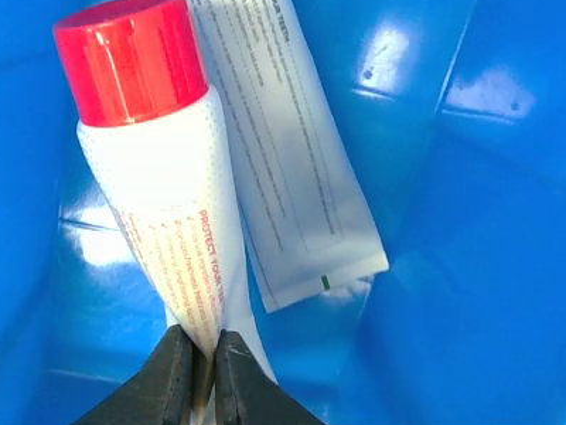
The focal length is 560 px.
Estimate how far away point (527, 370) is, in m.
0.129
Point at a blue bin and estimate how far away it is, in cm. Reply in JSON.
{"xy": [491, 64], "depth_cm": 16.5}
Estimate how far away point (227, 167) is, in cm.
12.0
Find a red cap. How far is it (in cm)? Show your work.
Location: (129, 54)
Edge pixels: (69, 76), (197, 42)
Apparent span = √((197 − 69)² + (76 − 42)²) = 132 px
Actual span ≈ 2.5 cm
Depth = focal length × actual span ÷ apparent span = 560 × 2.5 ÷ 132 = 10.6 cm
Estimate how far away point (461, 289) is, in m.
0.162
